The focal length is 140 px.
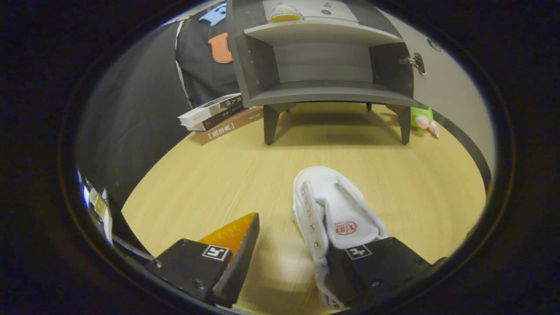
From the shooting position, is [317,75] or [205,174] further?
[317,75]

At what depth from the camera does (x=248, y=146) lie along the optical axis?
0.35 meters

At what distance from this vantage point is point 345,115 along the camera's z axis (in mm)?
435

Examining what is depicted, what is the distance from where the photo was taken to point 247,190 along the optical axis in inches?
8.80

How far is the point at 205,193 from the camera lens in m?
0.22

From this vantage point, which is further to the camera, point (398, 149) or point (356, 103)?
point (356, 103)

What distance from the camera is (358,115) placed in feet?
1.40

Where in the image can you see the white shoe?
(326, 205)

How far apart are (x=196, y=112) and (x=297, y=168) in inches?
14.48

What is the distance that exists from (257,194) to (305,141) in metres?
0.19

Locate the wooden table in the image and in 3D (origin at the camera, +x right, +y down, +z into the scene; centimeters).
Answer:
(210,175), at (-15.6, 4.0, 27.0)

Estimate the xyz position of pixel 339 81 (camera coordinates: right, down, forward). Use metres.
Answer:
(0.174, -0.280, 0.356)

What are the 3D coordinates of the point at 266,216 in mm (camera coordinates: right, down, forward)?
(-24, 89, 175)

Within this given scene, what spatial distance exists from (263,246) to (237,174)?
0.550ft

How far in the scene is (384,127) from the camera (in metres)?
0.34

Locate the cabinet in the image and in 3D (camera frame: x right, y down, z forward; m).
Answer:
(323,65), at (0.139, -0.374, 0.370)

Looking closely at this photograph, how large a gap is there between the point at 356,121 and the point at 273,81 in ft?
0.98

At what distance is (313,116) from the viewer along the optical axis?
1.494ft

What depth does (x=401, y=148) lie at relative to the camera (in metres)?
0.25

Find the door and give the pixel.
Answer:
[442, 87]

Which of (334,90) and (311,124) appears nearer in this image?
(334,90)
